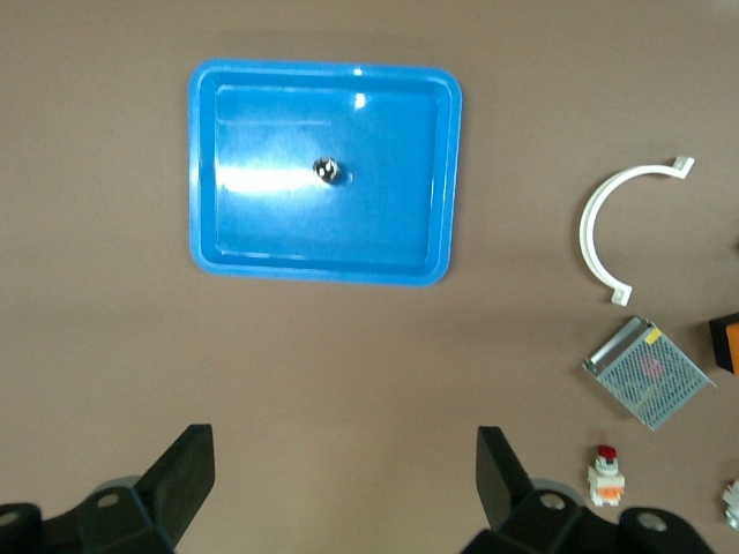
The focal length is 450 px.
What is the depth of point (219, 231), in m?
0.595
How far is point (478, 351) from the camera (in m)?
0.614
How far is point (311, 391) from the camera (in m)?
0.630
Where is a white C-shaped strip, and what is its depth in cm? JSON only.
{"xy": [681, 167], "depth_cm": 54.4}
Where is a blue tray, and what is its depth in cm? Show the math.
Pixel: (268, 218)
Edge pixels: (191, 164), (455, 178)
Span in the image = √((455 - 191)² + (178 - 164)²) = 264 px
Actual span ≈ 32.8 cm
Depth = focal length · actual span / span in the image = 450 · 32.8 / 264 = 55.9 cm
